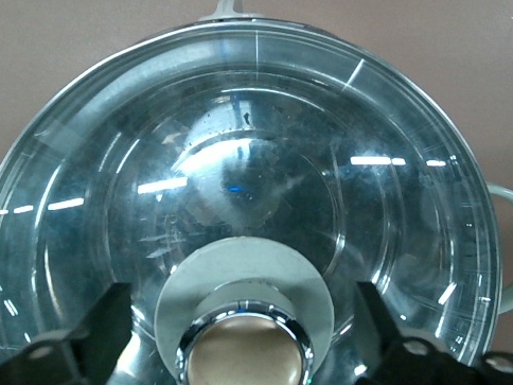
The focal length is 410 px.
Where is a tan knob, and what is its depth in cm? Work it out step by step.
Position in the image: (245, 362)
Opposite edges: (189, 350), (302, 350)
Size in pixels = 302 - 189 = 113 px
True size ≈ 3.9 cm
Depth = focal length * true size / size in pixels = 410 * 3.9 / 113 = 14.2 cm
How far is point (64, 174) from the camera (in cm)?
18.4
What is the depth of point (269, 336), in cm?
13.9
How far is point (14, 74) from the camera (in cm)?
30.2
